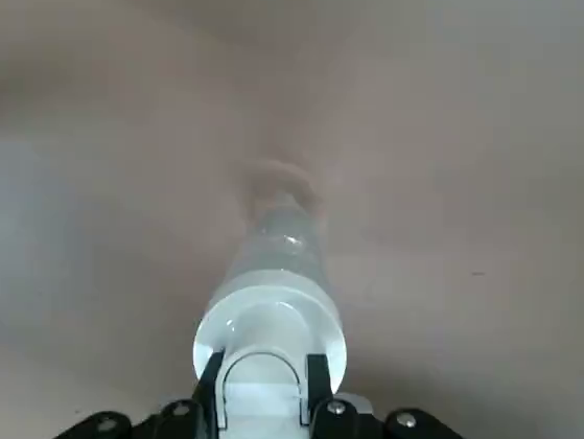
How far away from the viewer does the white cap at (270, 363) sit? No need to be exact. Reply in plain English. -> The white cap at (270, 363) sits about 5 inches away.
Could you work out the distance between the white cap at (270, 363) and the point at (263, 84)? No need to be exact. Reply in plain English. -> It comes to 12 inches.
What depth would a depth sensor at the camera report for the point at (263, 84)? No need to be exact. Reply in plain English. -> Roughly 14 inches from the viewpoint.
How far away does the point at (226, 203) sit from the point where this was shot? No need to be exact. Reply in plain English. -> 15 inches, roughly.
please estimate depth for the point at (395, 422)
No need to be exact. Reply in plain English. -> Somewhere near 4 inches.
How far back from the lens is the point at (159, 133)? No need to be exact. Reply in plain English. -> I'd say 15 inches.
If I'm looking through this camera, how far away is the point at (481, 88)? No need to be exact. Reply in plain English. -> 14 inches.
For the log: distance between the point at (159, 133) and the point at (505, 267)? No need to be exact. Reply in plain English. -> Roughly 14 inches in a straight line.
